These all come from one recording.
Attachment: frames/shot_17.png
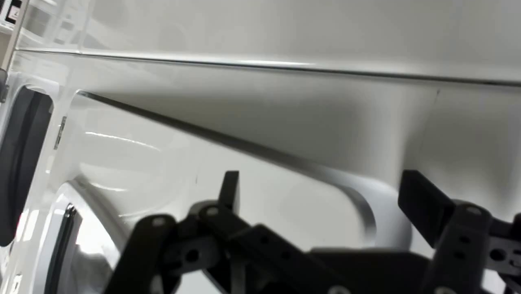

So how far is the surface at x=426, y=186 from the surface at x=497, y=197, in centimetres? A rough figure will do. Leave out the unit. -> 4
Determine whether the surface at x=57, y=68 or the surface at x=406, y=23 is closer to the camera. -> surface at x=406, y=23
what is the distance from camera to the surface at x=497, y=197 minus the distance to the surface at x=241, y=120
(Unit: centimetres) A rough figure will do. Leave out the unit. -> -12
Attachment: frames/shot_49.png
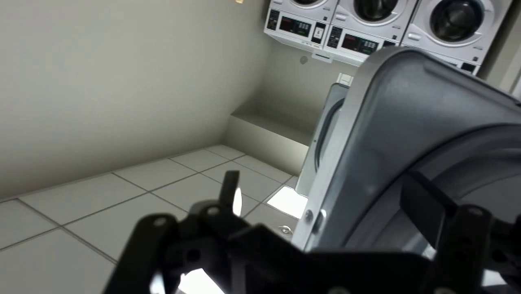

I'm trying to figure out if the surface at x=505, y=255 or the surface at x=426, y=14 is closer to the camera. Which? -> surface at x=505, y=255
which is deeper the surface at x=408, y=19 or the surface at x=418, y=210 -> surface at x=408, y=19
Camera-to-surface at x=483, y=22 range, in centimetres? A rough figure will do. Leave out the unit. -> 258
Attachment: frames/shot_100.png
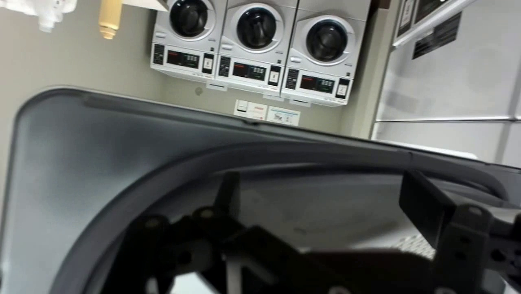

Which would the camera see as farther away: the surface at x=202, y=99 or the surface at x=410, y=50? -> surface at x=202, y=99
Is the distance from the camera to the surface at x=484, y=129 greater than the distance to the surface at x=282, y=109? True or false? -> false
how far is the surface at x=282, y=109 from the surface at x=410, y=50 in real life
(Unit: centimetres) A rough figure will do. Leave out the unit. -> 258
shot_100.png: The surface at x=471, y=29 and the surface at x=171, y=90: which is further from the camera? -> surface at x=171, y=90
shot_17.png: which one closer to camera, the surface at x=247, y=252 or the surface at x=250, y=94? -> surface at x=247, y=252
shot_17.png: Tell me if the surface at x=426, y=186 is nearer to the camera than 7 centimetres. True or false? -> false
